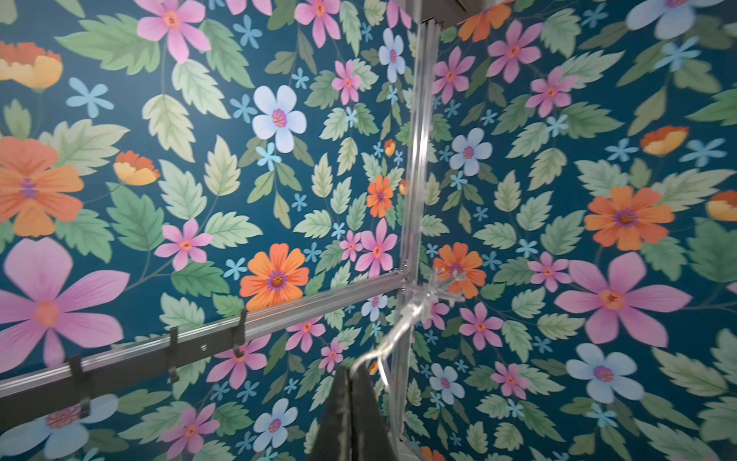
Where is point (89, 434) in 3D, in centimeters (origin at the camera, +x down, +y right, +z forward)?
(22.4, -31.5, 30.3)

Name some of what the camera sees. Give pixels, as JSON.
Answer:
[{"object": "string light", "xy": [398, 327]}, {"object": "clear star light", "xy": [438, 285]}]

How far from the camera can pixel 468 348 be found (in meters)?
0.579

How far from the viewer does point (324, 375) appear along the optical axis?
54.4 cm

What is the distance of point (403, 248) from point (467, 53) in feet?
1.355

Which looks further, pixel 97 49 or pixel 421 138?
pixel 421 138

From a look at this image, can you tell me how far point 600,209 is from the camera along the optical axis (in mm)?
398

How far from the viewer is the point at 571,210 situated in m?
0.425

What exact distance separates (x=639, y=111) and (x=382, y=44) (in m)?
0.414

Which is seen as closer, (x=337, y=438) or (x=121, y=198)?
(x=337, y=438)

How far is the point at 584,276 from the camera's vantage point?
42.0 centimetres

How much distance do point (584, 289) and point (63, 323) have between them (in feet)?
2.300

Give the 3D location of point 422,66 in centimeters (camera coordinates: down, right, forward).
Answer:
(-34.5, 14.7, 57.0)

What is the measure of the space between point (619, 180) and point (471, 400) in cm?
49.2

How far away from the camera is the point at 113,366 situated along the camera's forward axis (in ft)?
0.930

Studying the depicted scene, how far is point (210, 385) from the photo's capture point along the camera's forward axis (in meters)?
0.387

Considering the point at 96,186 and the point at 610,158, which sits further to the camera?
the point at 610,158

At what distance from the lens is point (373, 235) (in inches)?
22.29
